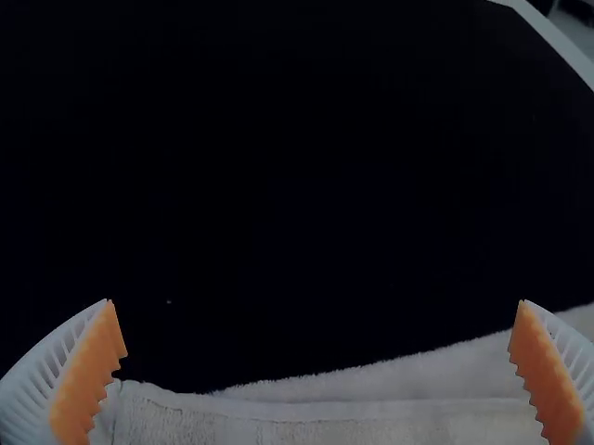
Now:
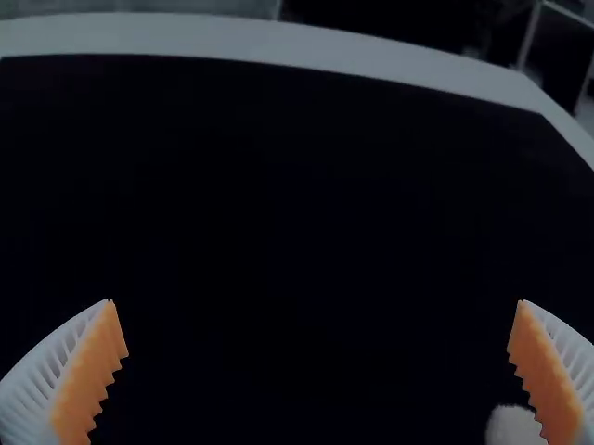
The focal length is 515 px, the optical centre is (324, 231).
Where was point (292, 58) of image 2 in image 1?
out of view
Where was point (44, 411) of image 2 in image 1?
on the gripper
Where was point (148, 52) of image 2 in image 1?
out of view
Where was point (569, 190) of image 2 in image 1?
[539, 76]
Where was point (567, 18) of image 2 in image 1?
out of view
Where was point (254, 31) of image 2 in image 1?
out of view
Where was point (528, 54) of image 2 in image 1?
out of view
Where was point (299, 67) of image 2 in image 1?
out of view
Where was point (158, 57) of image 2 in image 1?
out of view
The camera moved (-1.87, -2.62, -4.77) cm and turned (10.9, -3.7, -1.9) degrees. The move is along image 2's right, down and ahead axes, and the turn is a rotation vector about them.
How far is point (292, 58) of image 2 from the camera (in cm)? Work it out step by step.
Same point in image 1: out of view, so can't triangulate
Estimated depth ≈ 78.4 cm
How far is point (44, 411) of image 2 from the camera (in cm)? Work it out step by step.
Same point in image 1: it moves with the camera, so can't triangulate
Estimated depth ≈ 8.0 cm
